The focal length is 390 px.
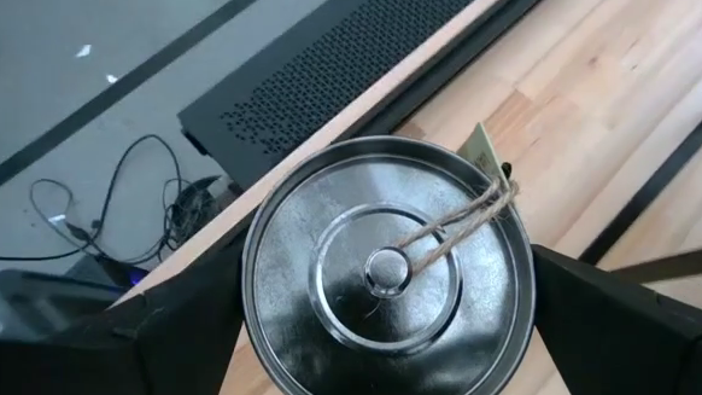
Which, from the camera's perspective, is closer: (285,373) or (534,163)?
(285,373)

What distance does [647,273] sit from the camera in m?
0.22

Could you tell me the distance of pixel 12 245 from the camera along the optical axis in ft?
3.83

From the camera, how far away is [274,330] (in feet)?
0.31

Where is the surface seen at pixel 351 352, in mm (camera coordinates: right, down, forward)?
(0, 37, 94)

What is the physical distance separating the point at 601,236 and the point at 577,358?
21.3 cm

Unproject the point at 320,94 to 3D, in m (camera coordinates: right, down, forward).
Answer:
(-0.039, -0.131, 0.498)

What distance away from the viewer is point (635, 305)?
0.224 feet

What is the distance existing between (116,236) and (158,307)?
128.5 centimetres

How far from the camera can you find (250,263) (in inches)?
3.84

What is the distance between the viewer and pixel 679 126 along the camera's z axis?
0.929 feet

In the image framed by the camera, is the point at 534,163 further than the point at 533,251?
Yes

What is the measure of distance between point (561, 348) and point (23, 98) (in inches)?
69.11

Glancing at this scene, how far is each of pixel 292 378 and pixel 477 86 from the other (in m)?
0.27

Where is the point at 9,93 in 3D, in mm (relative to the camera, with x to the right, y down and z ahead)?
(-1185, -360, 1346)

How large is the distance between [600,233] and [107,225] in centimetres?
128.8

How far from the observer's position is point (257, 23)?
1.40m

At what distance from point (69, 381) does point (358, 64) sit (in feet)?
1.66

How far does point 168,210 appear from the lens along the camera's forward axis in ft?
3.83

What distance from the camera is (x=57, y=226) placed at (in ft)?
3.87

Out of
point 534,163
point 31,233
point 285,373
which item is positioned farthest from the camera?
point 31,233

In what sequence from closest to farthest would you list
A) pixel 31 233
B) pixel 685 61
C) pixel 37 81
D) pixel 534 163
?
pixel 534 163 < pixel 685 61 < pixel 31 233 < pixel 37 81

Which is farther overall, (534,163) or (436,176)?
(534,163)
